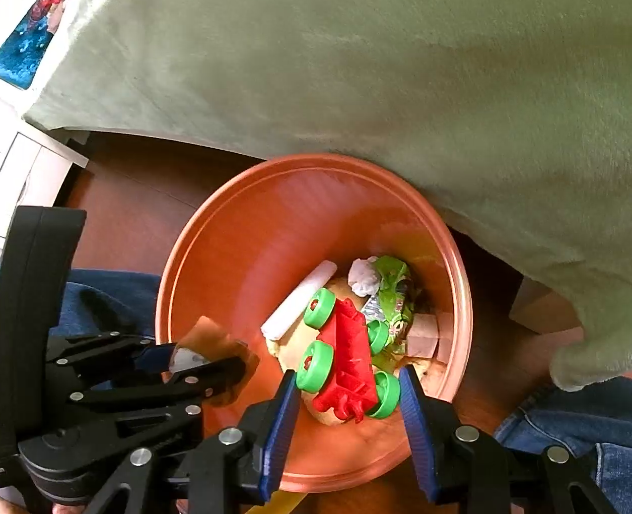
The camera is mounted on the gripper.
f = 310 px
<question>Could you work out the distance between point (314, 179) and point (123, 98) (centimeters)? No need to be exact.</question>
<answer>28 cm</answer>
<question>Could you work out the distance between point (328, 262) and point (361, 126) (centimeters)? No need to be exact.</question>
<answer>23 cm</answer>
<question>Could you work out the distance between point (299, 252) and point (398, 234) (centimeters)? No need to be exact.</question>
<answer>12 cm</answer>
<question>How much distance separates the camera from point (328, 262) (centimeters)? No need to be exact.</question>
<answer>38 cm</answer>
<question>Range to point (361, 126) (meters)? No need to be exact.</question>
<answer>0.16 m</answer>
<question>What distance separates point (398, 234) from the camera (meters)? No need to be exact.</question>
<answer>0.27 m</answer>
